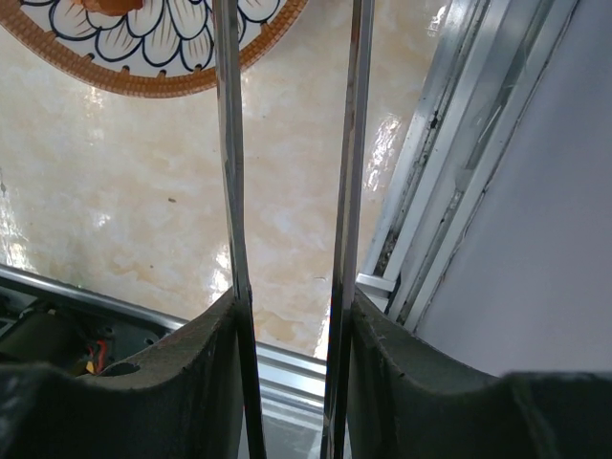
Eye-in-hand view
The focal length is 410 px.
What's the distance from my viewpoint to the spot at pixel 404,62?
Somewhere near 0.220 meters.
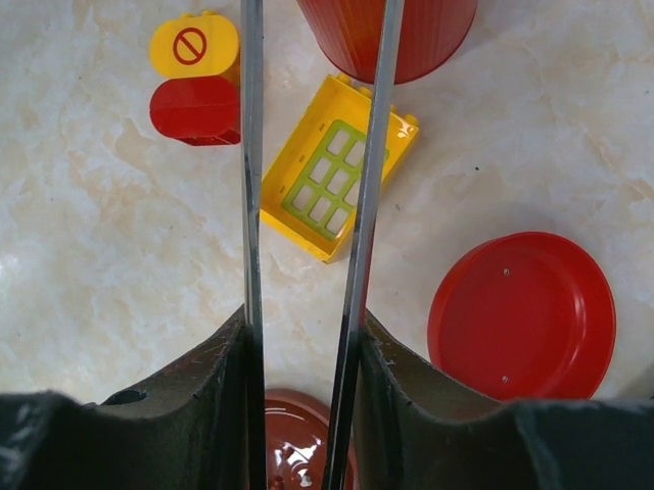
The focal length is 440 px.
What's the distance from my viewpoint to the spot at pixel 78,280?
Somewhere near 0.340 meters.
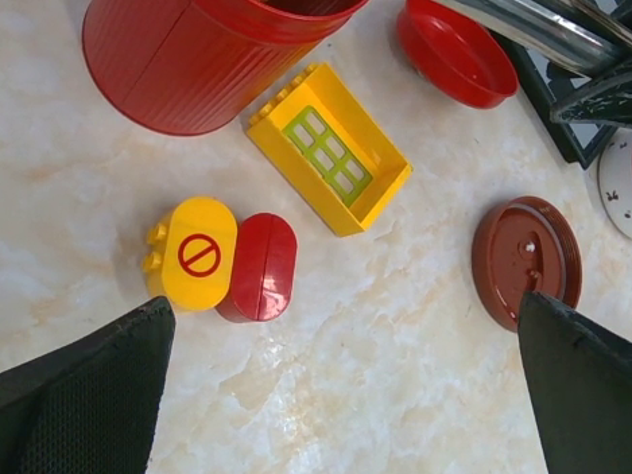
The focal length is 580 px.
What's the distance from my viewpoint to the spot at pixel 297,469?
Somewhere near 0.363 meters.
